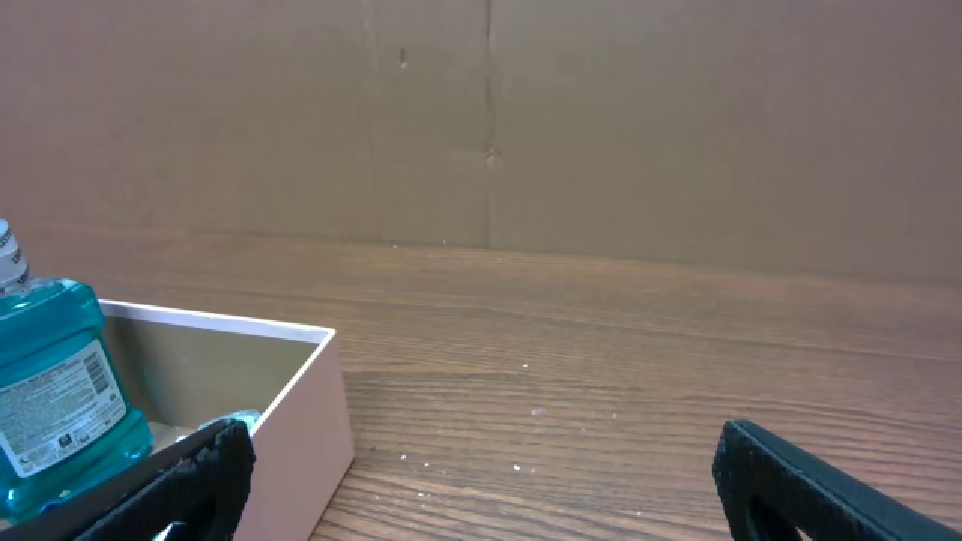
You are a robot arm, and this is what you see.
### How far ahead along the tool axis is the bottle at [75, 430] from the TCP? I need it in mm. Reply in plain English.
To be level with the bottle at [75, 430], the gripper must still advance 139 mm.

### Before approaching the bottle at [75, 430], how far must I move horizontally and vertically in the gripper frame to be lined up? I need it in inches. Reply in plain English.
In gripper coordinates, pointing the fingers straight at the bottle at [75, 430] calls for a shift of 9.0 in left and 5.0 in down.

